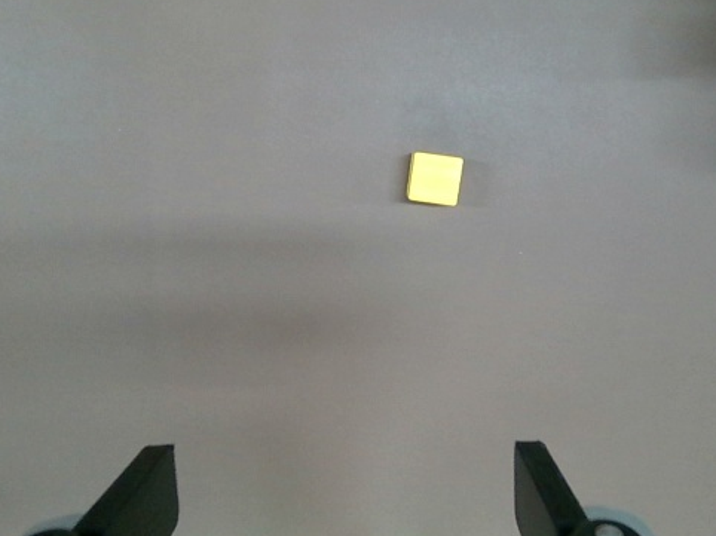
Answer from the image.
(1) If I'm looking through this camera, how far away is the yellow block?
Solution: 58.8 centimetres.
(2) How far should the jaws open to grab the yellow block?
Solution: 5.3 centimetres.
